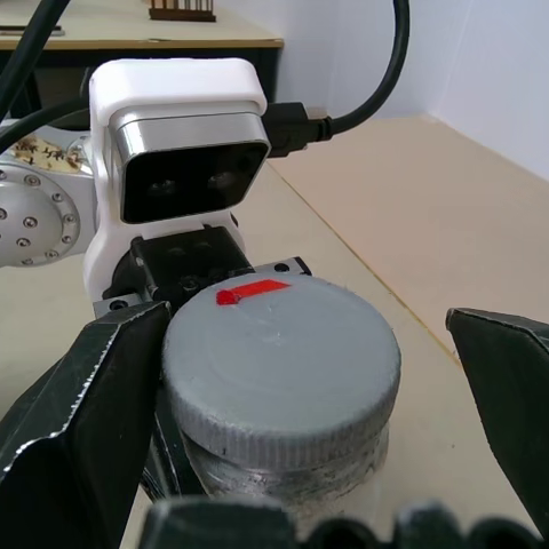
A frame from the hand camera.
### What's the distance to the lid from the camera position? Reply in plain English.
Looks like 84 mm.

### Planning a pinch grasp on the lid: how wide is it? Reply in plain English.
44 mm wide.

